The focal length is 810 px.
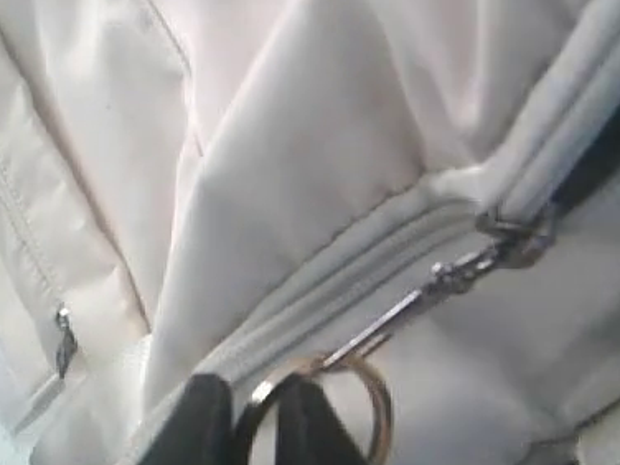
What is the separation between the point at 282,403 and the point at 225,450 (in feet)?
0.045

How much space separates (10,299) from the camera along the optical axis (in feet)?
1.329

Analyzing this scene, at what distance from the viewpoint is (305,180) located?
0.208m

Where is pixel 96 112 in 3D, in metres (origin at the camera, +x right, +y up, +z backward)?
(-0.079, 0.045, -0.298)

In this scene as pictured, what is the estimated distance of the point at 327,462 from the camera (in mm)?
93

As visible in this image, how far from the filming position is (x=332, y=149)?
0.672ft

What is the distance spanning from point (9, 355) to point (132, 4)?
0.201 meters

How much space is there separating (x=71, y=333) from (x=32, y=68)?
4.23 inches

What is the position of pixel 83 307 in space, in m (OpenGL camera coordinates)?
(-0.084, -0.028, -0.297)

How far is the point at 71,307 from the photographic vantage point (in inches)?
11.83

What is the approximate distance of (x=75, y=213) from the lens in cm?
30.5

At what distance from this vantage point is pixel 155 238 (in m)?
0.287

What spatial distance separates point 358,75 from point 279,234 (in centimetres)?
4.6

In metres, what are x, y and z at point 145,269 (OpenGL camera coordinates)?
(-0.059, -0.013, -0.288)

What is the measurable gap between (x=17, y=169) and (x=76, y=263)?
5.0 cm

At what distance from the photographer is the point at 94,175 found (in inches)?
11.96

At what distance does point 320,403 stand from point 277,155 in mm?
107

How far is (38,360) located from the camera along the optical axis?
392 mm
